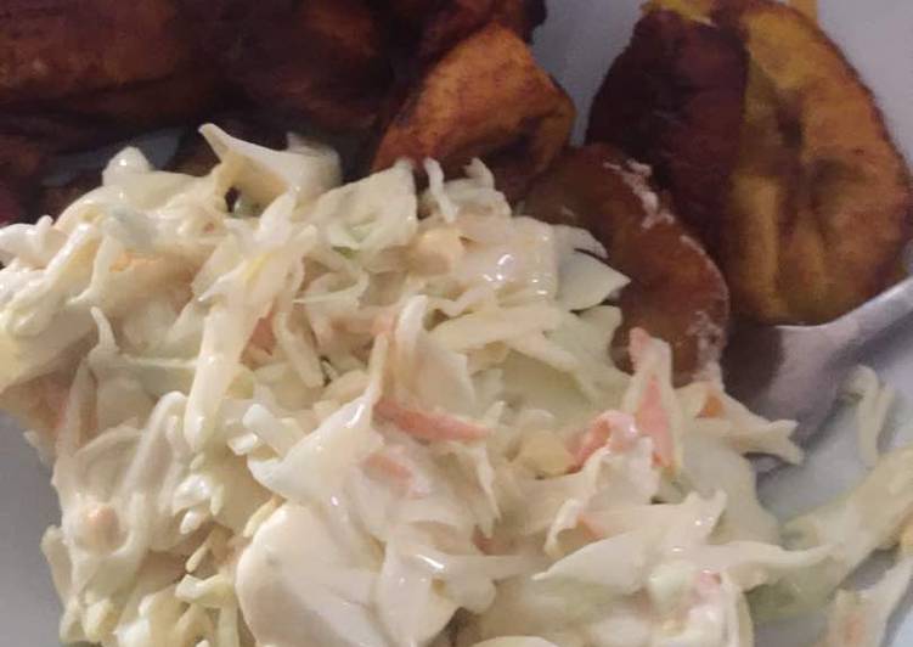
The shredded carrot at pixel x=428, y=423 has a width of 0.4 cm.
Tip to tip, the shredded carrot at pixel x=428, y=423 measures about 1.9 cm.
